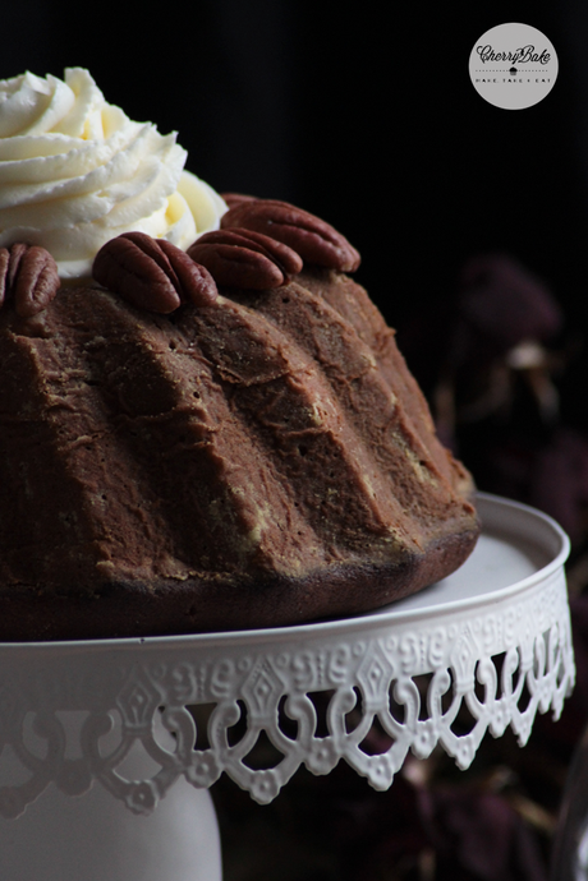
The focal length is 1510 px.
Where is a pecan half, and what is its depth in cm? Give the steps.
Position in the image: (294, 231)
Endpoints: (234, 206), (359, 259)
Span in pixels = √((359 - 234)² + (259 - 206)²) = 136 px
Actual span ≈ 3.1 cm
Depth = focal length · actual span / span in pixels = 1510 · 3.1 / 136 = 34.4 cm
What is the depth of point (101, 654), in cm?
28.7
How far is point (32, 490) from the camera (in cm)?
30.8
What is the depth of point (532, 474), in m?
0.472
